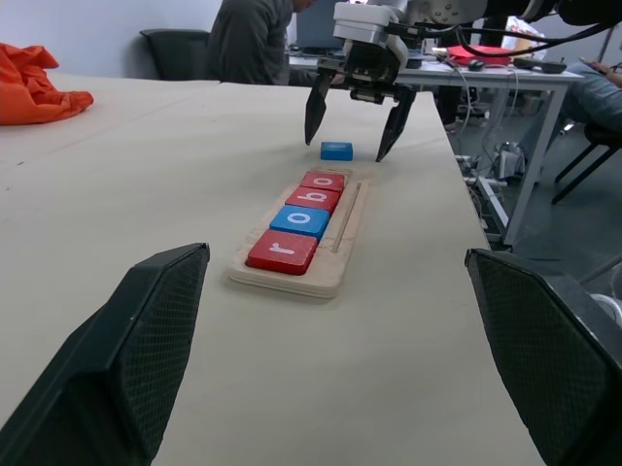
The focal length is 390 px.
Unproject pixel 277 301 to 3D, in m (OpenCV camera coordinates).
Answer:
(-0.016, 0.031, 0.178)

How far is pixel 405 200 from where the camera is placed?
283 millimetres

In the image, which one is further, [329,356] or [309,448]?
[329,356]

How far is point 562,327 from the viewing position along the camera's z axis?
0.211 feet

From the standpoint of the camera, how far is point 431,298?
18.0cm

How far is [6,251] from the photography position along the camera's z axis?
0.674ft

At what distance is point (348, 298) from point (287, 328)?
35 millimetres

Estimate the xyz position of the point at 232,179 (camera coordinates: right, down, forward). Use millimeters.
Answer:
(-63, -45, 310)

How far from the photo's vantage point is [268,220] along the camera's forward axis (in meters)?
0.23

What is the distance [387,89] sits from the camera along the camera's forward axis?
0.35 m

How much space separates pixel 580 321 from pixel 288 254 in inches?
5.57

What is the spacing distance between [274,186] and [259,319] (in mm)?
153

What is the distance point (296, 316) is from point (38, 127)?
0.44 m

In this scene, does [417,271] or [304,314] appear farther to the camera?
[417,271]

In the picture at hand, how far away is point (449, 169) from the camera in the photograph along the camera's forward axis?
0.34m

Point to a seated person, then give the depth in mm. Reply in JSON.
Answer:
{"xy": [253, 44], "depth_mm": 986}

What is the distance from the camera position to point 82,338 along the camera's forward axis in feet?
0.20
